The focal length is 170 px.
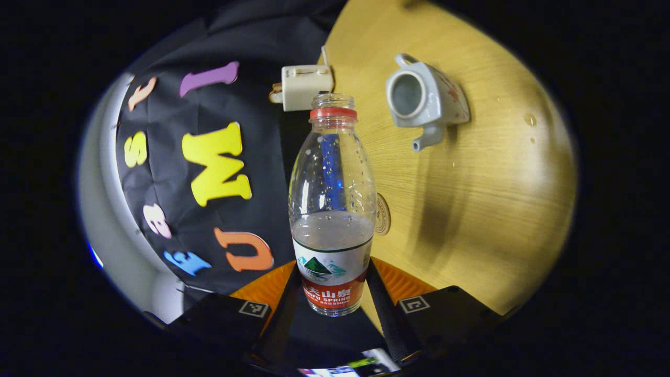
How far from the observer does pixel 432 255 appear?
0.652 feet

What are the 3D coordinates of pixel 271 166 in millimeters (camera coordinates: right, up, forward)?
(-227, 104, 572)

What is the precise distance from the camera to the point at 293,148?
0.576 meters

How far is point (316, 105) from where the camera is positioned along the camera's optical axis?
9.4cm

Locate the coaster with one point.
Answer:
(383, 214)

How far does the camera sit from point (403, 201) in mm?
261

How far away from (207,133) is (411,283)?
752 mm

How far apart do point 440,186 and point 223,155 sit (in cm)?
66.5

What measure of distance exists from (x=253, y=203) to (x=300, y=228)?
57.8 centimetres

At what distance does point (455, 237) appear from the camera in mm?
156

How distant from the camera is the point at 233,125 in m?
0.503

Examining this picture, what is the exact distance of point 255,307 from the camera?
61 mm

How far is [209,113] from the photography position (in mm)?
461

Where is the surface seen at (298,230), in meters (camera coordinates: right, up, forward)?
(-0.022, -0.027, 0.099)

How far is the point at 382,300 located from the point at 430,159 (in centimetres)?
19.1

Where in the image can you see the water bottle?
(333,204)

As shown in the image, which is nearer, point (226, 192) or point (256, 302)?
point (256, 302)

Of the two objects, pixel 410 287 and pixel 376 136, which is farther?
pixel 376 136

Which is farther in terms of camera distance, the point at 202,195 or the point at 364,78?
the point at 202,195
